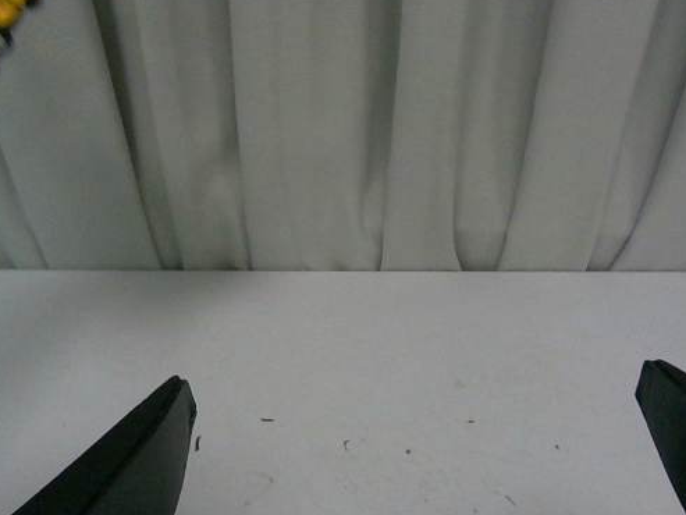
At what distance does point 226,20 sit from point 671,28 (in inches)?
14.88

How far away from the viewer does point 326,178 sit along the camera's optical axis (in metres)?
0.55

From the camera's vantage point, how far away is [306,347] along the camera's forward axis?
20.14 inches

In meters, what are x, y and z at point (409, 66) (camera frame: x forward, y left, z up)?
(0.467, -0.056, 0.162)

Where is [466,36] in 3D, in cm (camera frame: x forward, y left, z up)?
(46.4, -10.4, 18.6)

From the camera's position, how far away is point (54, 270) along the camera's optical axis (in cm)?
62.6

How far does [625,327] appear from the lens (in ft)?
1.73

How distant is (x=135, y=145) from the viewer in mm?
551

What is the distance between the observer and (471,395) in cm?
45.5

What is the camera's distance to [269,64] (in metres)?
0.48

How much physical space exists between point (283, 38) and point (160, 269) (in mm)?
304

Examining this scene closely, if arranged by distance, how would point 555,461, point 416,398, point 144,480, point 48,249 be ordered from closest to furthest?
1. point 144,480
2. point 555,461
3. point 416,398
4. point 48,249

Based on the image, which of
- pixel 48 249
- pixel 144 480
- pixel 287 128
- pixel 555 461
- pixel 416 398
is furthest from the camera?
pixel 48 249

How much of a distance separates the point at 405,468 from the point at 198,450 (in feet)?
0.50

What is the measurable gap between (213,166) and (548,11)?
0.34m

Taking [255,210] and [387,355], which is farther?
[255,210]

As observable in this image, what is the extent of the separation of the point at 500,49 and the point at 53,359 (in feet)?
1.59

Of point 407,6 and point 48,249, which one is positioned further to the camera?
point 48,249

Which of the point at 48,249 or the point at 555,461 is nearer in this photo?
the point at 555,461

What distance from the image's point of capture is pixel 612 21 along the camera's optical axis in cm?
43.6

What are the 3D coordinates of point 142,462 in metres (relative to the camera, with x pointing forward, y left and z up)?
(0.081, 0.029, -0.030)

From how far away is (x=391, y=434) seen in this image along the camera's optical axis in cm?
42.1

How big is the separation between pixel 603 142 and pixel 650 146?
0.06 metres
